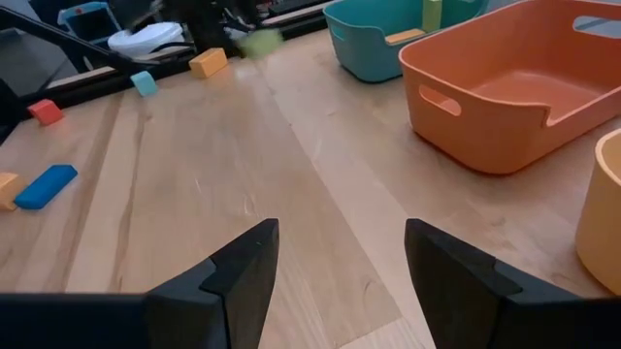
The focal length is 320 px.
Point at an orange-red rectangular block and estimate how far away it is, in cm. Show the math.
Position in the image: (44, 110)
Edge pixels: (40, 101), (51, 123)
Span in the image = sqrt((51 - 40)^2 + (123 - 101)^2) = 25 px
Real span: about 4.1 cm
Distance from the camera = focal length * real span / span in the image = 320 * 4.1 / 25 = 52.5 cm
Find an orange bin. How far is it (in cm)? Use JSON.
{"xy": [511, 77], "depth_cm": 36.6}
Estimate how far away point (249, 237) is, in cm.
8.9
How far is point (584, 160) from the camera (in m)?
0.261
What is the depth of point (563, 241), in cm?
21.2
